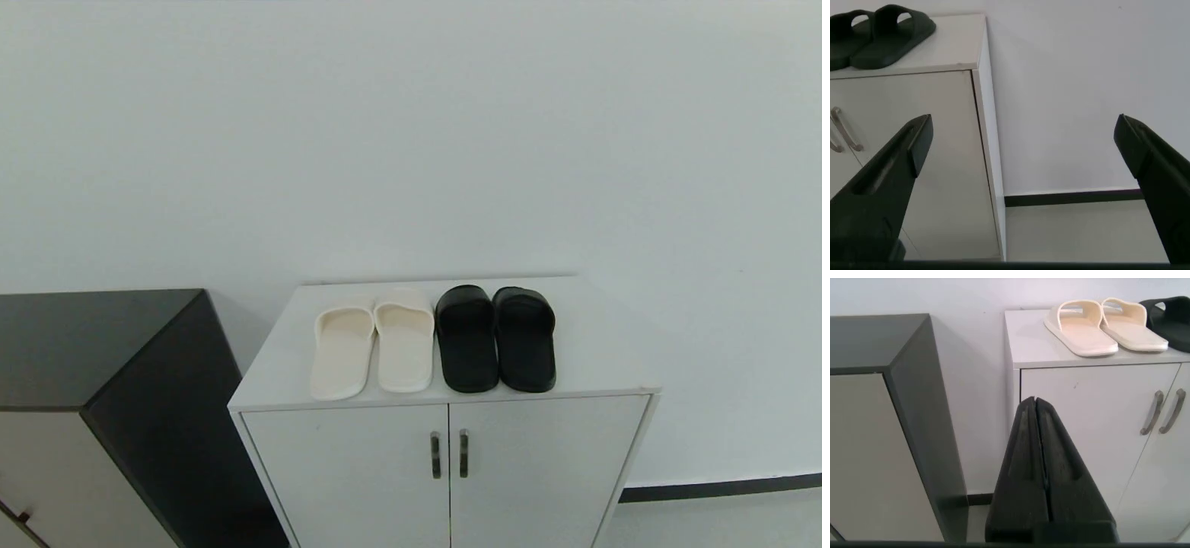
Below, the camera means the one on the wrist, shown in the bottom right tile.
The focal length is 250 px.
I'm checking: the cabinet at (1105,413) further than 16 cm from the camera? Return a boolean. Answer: True
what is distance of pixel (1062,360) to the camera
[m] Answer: Looks like 0.297 m.
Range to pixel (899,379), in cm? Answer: I'd say 31.0 cm.
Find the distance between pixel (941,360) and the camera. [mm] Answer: Maybe 524 mm.
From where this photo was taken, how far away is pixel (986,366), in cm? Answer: Depth: 54.1 cm.
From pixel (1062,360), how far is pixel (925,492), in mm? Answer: Looks like 318 mm.
